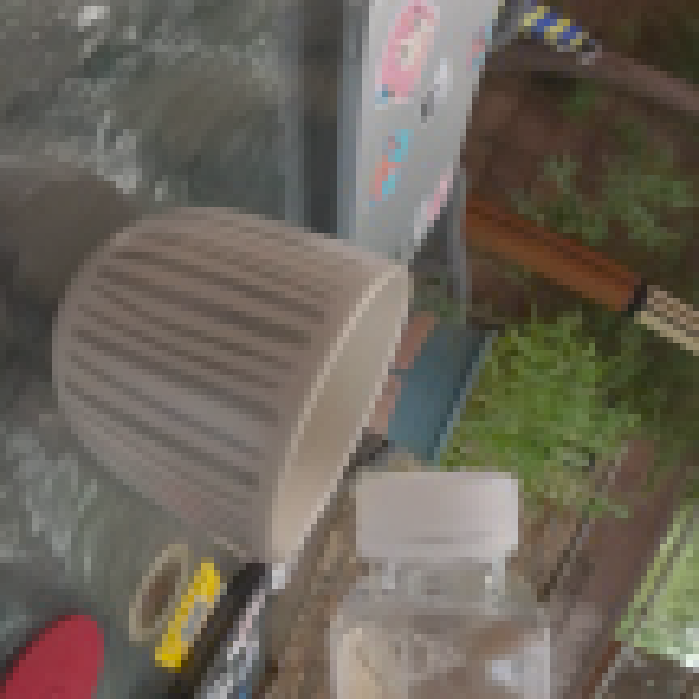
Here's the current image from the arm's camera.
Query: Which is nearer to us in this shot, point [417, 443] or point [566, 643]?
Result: Point [417, 443].
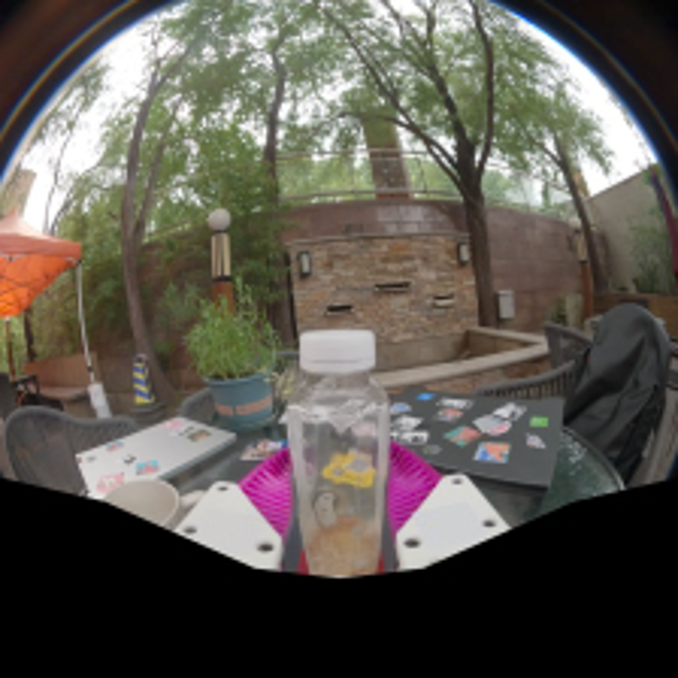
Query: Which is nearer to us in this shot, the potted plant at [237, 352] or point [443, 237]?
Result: The potted plant at [237, 352].
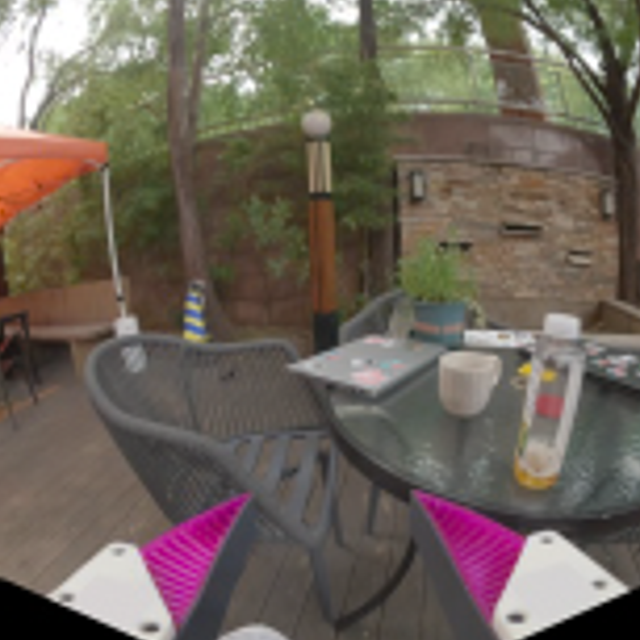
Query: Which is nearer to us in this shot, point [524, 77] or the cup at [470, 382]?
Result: The cup at [470, 382].
